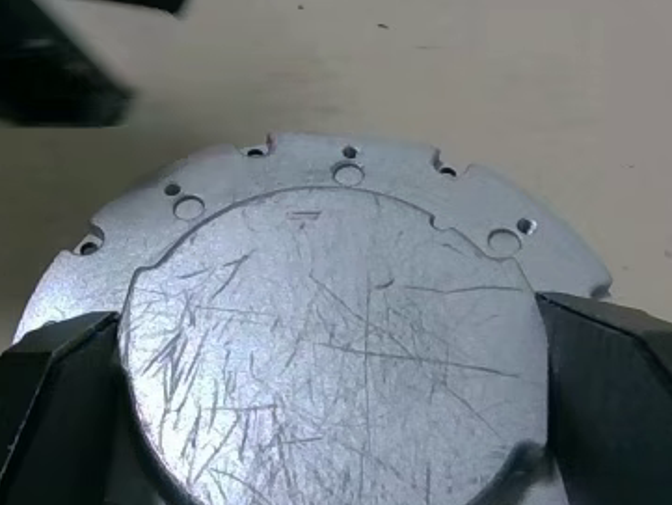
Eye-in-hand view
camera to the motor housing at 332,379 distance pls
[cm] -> 9.2 centimetres.
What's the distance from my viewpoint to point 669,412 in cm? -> 7.5 centimetres.
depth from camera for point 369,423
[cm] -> 8.9 centimetres.
